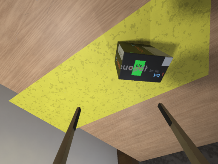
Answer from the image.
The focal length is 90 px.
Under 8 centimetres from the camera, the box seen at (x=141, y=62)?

no

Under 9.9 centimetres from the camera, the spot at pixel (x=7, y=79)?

no

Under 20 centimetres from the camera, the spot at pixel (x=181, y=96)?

no

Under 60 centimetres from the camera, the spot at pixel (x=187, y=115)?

yes

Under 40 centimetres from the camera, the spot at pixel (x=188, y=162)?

no

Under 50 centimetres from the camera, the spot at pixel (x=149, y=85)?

yes

